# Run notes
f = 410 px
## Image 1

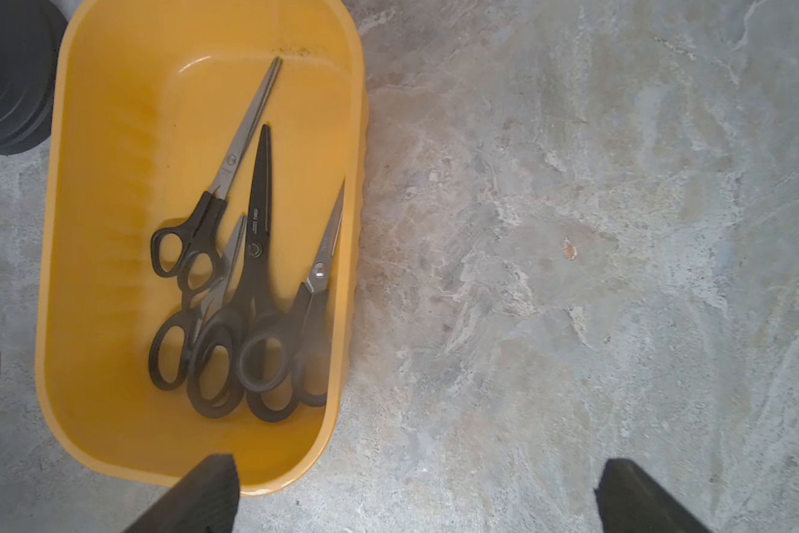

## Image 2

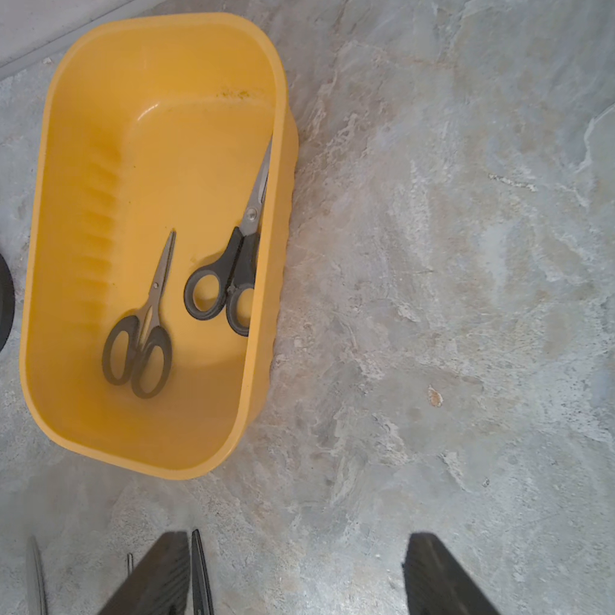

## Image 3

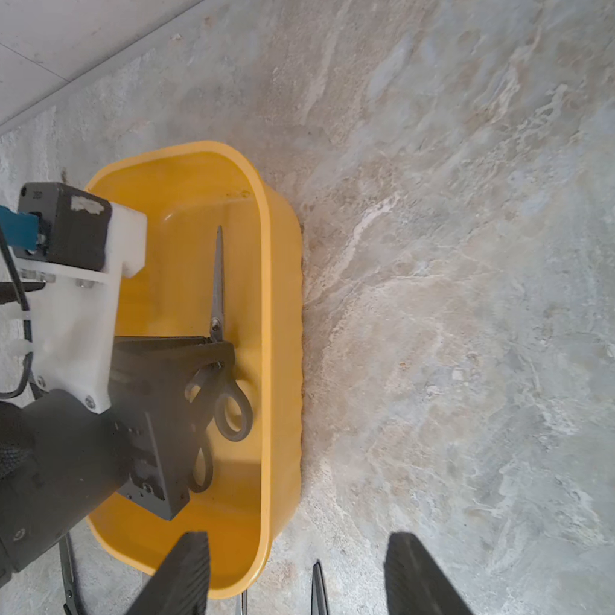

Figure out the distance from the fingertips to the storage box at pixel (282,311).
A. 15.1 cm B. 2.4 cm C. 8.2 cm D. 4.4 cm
A
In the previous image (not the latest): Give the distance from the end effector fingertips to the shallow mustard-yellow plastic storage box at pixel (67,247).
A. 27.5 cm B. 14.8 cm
A
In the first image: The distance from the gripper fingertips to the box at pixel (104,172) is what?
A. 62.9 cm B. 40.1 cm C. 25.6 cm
C
